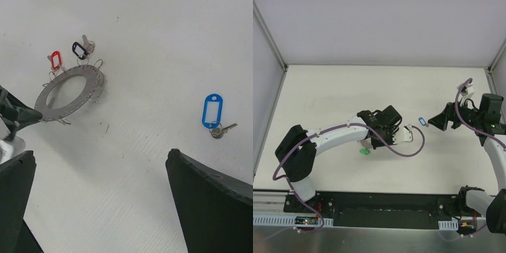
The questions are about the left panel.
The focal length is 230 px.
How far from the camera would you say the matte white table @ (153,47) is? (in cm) The camera is 38.5 cm from the matte white table @ (153,47).
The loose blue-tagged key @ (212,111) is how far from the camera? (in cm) It's 32.1 cm away.
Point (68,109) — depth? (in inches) About 15.4 in.
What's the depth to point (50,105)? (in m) Estimated at 0.451 m.
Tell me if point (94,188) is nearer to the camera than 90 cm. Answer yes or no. Yes.
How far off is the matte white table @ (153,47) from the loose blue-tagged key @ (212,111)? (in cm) They're about 14.7 cm apart.
